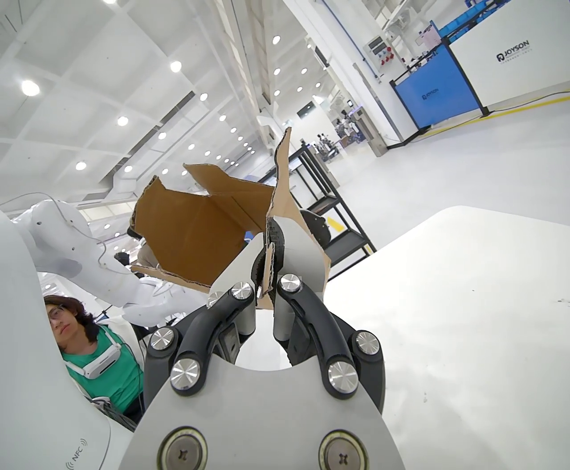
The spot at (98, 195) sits 4.8 m from the camera.
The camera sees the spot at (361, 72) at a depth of 3.3 m.
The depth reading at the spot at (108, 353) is 0.8 m.
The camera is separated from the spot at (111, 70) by 2.8 m.
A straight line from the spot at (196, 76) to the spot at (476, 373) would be 5.0 m long.
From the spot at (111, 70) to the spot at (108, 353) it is 3.8 m.
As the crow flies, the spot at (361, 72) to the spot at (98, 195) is 5.9 m.
